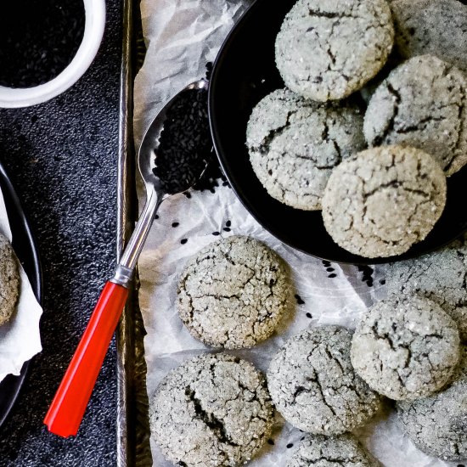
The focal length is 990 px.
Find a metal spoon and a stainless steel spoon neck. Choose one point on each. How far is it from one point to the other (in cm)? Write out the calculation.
Metal spoon: pixel (113, 291), depth ≈ 49.7 cm
Stainless steel spoon neck: pixel (137, 240), depth ≈ 50.7 cm
Offset across the image ≈ 2.8 cm
Depth offset = 50.7 − 49.7 = 1.0 cm
Straight-line distance = √(offset across the image² + depth offset²) = √(2.8² + 1.0²) = 3.0 cm
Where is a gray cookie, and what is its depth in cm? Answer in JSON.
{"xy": [384, 200], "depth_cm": 43.1}
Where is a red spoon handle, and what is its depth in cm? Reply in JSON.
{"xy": [87, 363], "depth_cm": 49.0}
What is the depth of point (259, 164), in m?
0.475
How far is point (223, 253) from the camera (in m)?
0.510
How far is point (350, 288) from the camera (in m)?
0.520
